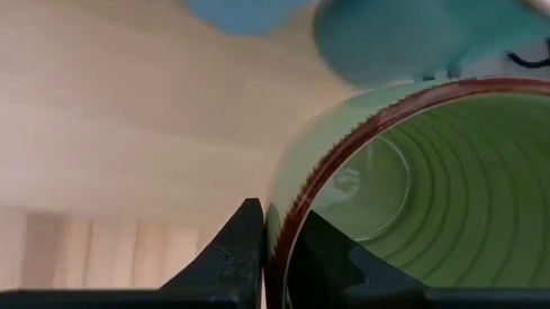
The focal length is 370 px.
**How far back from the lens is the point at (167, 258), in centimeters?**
Roughly 18.7cm from the viewpoint.

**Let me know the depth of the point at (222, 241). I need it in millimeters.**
I'd say 76mm.

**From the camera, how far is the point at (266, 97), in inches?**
The camera is 8.9in from the point at (266, 97).

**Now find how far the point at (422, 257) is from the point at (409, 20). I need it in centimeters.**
Somewhere around 11.4cm.

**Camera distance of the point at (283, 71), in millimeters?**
The point at (283, 71) sits about 233mm away.

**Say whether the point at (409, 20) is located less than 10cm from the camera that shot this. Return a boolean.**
false

